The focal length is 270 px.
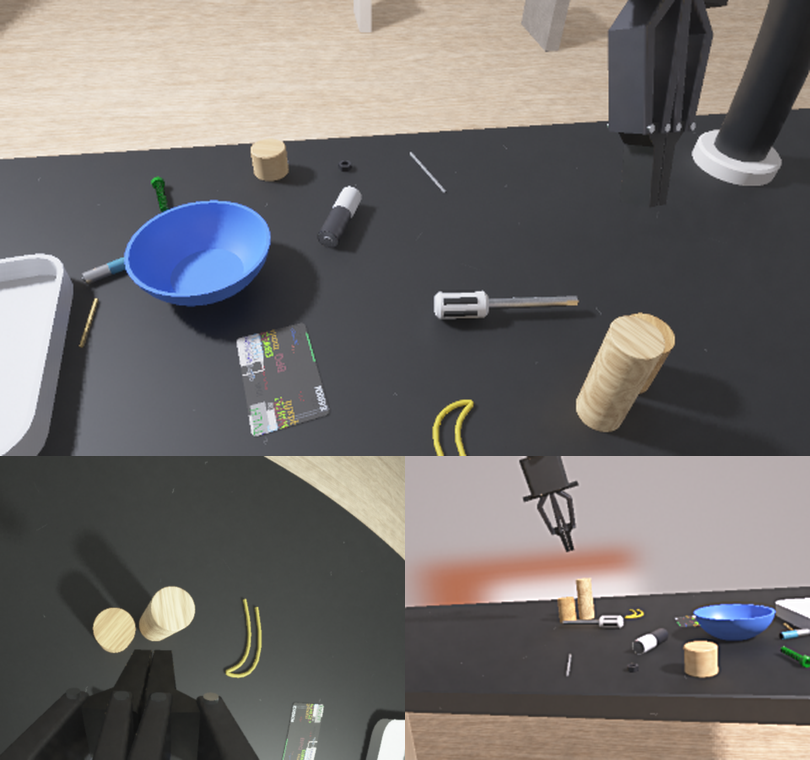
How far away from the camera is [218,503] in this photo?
339mm

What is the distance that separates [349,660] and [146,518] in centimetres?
34.0

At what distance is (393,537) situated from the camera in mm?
1634

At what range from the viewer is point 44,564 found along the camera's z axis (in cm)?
25.5

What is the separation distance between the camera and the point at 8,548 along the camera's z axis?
243 mm

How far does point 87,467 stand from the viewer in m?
0.29

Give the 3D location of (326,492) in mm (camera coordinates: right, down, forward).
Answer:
(765, -694, 1455)

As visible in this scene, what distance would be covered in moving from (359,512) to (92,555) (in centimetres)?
180.9

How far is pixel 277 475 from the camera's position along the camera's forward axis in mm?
389

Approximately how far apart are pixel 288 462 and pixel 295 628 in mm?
1439

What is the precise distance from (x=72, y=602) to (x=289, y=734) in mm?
295

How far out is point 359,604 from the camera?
389 mm

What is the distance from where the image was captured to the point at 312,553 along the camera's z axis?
0.38 meters

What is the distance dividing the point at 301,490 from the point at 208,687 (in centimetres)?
33.7

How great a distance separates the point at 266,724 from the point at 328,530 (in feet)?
1.01

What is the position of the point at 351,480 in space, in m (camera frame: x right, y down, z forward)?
(1.073, -0.888, 1.603)

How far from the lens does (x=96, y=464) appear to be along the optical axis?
0.974ft

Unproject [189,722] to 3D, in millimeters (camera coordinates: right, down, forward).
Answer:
(-3, 33, 74)
